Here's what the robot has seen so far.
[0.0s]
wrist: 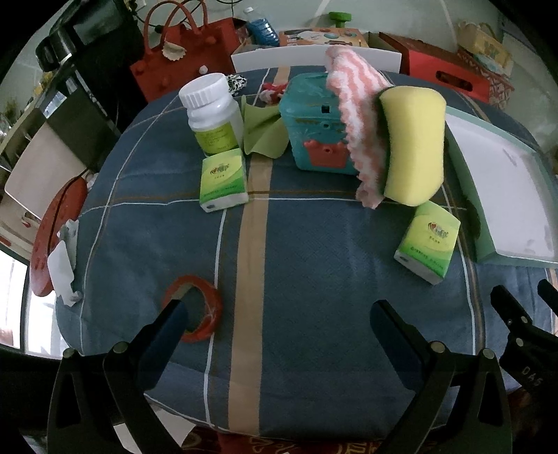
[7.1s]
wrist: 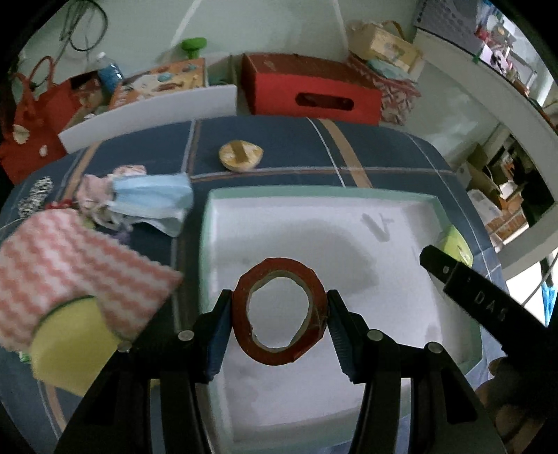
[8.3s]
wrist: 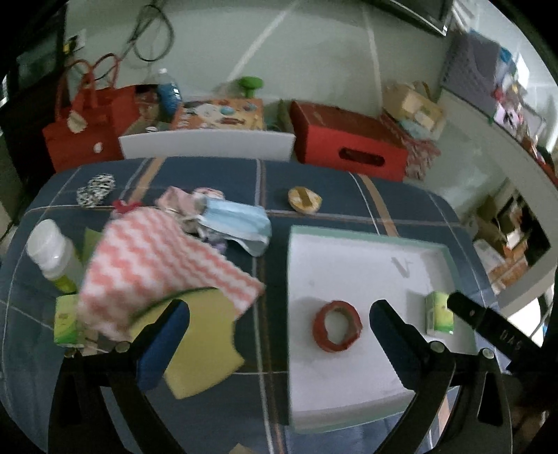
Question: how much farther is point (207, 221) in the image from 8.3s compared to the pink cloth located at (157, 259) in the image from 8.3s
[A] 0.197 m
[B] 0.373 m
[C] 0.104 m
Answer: [C] 0.104 m

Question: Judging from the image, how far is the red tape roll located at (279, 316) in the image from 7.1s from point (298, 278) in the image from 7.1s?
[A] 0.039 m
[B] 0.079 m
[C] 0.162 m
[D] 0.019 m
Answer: [B] 0.079 m

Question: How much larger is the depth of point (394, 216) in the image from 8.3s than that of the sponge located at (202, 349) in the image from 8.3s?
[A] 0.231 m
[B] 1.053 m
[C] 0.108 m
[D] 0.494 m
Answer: [A] 0.231 m

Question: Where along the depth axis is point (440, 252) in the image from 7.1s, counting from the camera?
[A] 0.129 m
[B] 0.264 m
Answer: [A] 0.129 m

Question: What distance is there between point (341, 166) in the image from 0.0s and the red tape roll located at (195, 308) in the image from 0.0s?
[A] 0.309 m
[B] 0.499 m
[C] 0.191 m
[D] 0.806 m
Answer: [C] 0.191 m

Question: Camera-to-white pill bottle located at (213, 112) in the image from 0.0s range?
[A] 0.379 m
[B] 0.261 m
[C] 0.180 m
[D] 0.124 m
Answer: [C] 0.180 m

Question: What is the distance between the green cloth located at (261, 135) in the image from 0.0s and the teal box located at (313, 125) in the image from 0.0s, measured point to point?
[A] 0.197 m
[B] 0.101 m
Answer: [B] 0.101 m

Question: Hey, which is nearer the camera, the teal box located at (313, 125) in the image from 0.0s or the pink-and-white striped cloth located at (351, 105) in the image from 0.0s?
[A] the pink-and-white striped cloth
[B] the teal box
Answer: [A] the pink-and-white striped cloth

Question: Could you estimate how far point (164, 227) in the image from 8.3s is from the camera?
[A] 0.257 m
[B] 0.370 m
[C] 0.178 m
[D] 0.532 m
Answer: [C] 0.178 m

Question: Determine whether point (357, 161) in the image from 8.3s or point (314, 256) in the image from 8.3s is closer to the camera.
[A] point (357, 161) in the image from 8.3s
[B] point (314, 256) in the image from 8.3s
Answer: [B] point (314, 256) in the image from 8.3s

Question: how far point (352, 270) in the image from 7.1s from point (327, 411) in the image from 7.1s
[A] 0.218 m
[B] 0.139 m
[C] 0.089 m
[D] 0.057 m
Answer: [B] 0.139 m

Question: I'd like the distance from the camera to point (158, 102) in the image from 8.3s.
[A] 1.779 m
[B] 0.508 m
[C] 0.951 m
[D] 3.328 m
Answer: [B] 0.508 m

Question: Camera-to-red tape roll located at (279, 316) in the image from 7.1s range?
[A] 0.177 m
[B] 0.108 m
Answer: [A] 0.177 m

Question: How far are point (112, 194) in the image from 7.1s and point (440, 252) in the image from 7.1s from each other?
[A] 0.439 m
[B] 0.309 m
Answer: [B] 0.309 m

